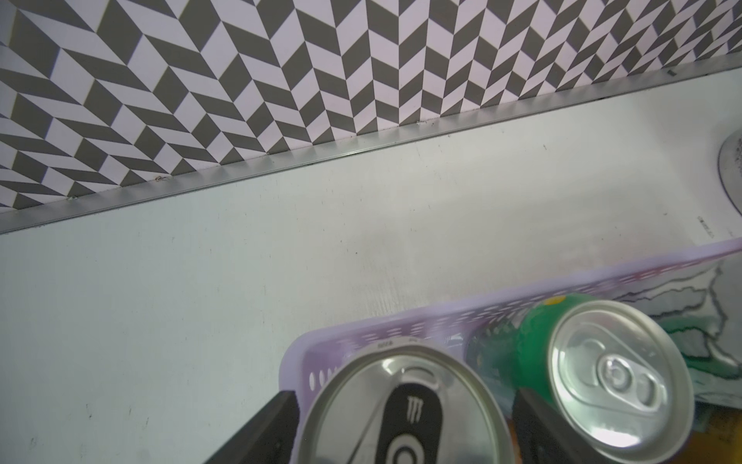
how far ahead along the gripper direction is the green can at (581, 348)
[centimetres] 1.2 centimetres
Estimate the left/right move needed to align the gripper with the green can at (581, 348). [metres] Right by 0.074 metres
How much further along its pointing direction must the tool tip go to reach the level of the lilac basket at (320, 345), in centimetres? 3.7 centimetres
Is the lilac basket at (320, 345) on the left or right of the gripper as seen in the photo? Left
